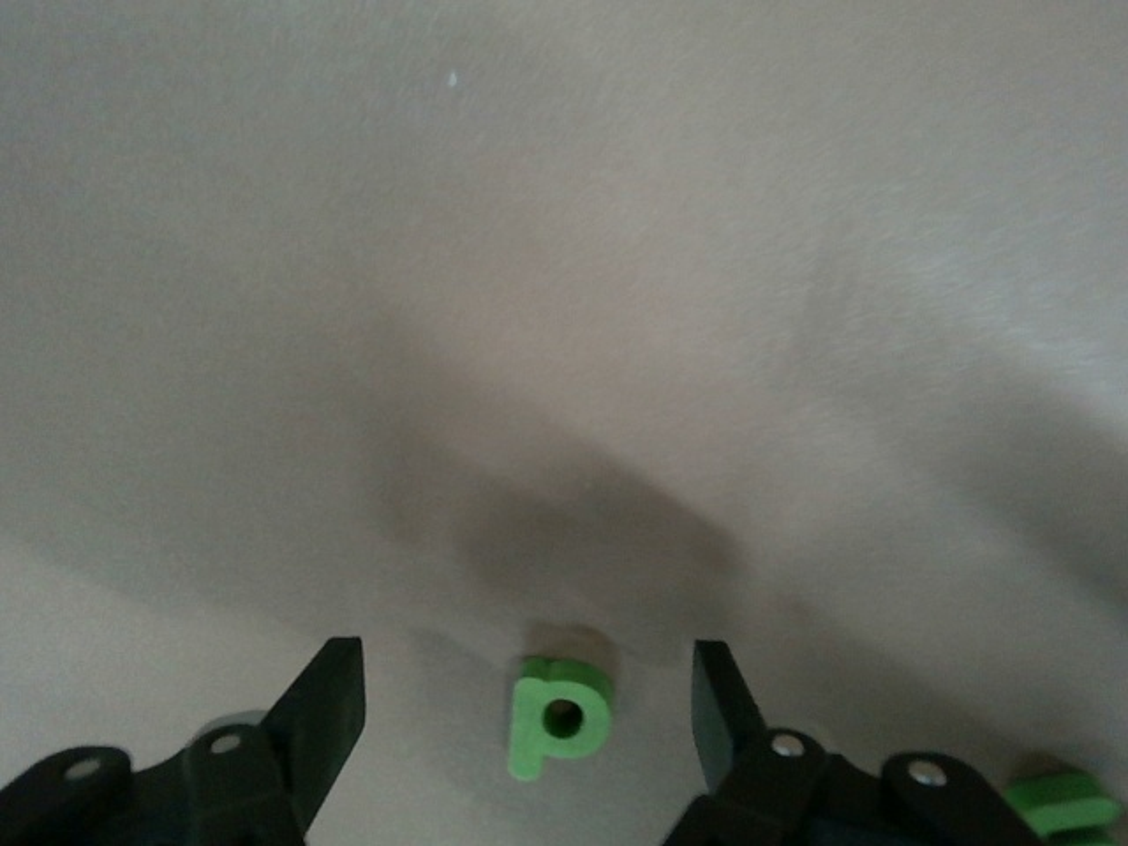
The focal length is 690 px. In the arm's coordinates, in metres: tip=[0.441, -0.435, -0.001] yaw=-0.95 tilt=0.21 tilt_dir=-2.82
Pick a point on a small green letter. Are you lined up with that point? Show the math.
Small green letter: pixel (561, 697)
Where the gripper would land: (526, 688)
Offset right in the picture ~ 0.008 m
Offset up in the picture ~ 0.001 m
Picture right, in the arm's axes = (cos(yaw), sin(yaw)) = (cos(-0.95), sin(-0.95)) = (0.582, -0.813)
Picture up, in the arm's axes = (-sin(yaw), cos(yaw)) = (0.813, 0.582)
Move = offset right * picture right + offset up * picture up = 0.008 * (0.582, -0.813) + 0.001 * (0.813, 0.582) = (0.005, -0.006) m
Goal = tip + move = (0.441, -0.435) + (0.005, -0.006) = (0.446, -0.441) m
Length of the move = sqrt(0.005**2 + (-0.006)**2) = 0.008 m
Lined up (within 0.02 m)? 0.008 < 0.02, so yes
